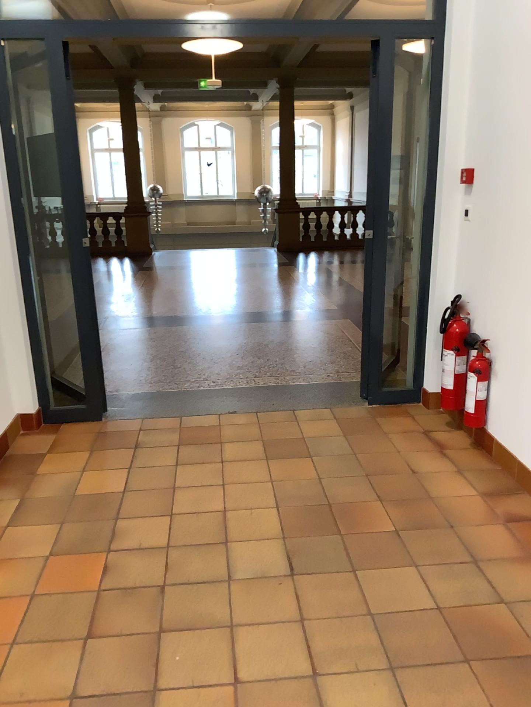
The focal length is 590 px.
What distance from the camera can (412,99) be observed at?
4.26m

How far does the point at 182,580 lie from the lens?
2.32m

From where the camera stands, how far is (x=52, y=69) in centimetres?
347

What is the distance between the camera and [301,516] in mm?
2752

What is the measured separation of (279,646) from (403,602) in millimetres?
510

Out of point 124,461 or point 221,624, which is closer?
point 221,624

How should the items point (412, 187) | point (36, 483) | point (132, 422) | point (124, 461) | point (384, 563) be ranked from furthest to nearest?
point (412, 187) → point (132, 422) → point (124, 461) → point (36, 483) → point (384, 563)

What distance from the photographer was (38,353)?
3.67 m

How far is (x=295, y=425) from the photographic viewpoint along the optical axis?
3738 millimetres

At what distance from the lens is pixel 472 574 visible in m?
2.32

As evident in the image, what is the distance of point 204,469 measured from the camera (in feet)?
10.5

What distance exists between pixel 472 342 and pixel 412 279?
125 cm

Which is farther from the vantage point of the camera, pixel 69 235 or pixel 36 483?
pixel 69 235

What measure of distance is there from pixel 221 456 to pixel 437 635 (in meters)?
1.61

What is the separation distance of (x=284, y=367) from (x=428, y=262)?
1.56 metres

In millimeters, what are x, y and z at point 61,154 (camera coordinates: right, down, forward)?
(-1298, -1220, 3752)

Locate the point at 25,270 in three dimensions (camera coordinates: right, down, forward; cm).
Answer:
(-143, -45, 353)

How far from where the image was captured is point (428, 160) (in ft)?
12.1

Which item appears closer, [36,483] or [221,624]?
[221,624]

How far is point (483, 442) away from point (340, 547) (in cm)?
128

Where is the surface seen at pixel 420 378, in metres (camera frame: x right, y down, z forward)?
(1.08, 0.23, 4.09)

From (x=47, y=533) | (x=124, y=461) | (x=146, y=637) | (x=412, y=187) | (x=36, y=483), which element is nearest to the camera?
(x=146, y=637)

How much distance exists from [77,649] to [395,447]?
2052 mm
